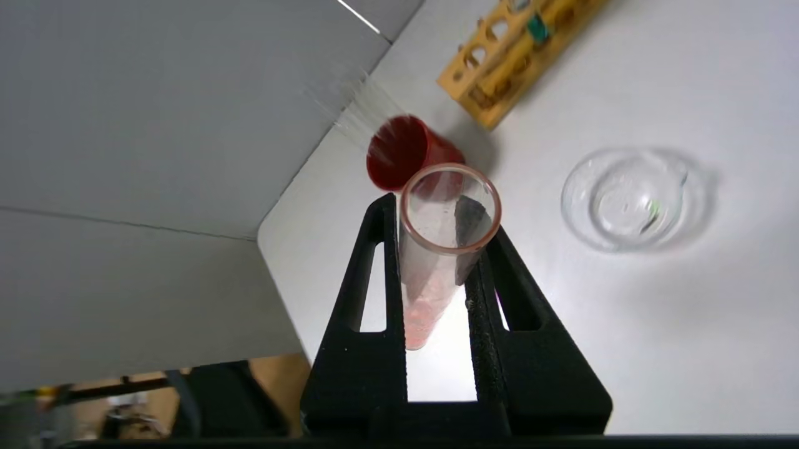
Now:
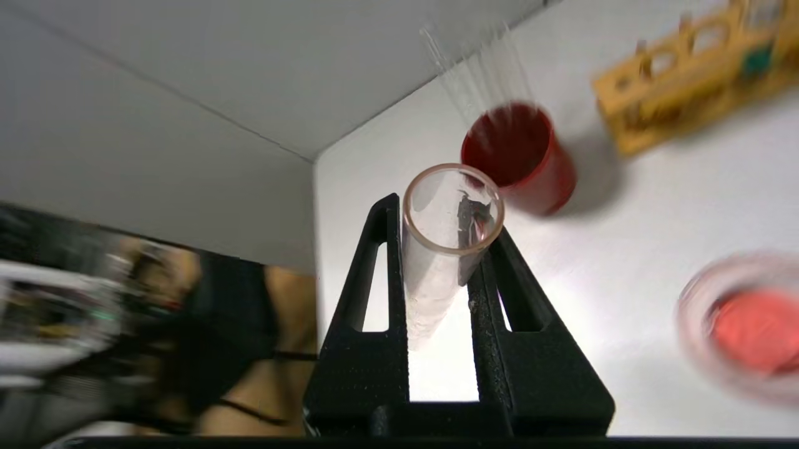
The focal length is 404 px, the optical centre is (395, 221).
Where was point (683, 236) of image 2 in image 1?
[550, 165]
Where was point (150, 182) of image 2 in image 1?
[106, 317]
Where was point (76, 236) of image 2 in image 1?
[26, 434]
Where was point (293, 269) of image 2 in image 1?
[276, 354]
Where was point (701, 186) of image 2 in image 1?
[547, 126]
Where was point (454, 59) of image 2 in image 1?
[339, 108]
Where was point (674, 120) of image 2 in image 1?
[509, 89]
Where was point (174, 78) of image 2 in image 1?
[103, 209]
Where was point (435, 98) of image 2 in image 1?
[337, 144]
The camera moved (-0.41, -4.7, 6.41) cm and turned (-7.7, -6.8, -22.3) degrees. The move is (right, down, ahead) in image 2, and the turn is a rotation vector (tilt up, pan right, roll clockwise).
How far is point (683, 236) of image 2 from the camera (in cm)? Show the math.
In image 1: (550, 165)
Lens distortion: small
Corrected for the turn = (550, 165) rotated by (7.7, 6.8, 22.3) degrees = (632, 183)
Disparity in y = 183 - 236 = -53 px
Pixels from centre = 183 - 221 = -38 px
Depth = (focal length * move down - pixels from centre * move ahead) / disparity = (404 * (-4.7) - (-38) * 6.41) / (-53) = (-1898.8 - (-243.58)) / (-53) = -1655.22 / (-53) = 31.2 cm
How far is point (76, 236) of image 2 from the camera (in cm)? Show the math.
In image 1: (26, 434)
Lens distortion: small
Corrected for the turn = (26, 434) rotated by (7.7, 6.8, 22.3) degrees = (80, 229)
Disparity in y = 229 - 236 = -7 px, too small to triangulate
Depth ~ 276.3 cm
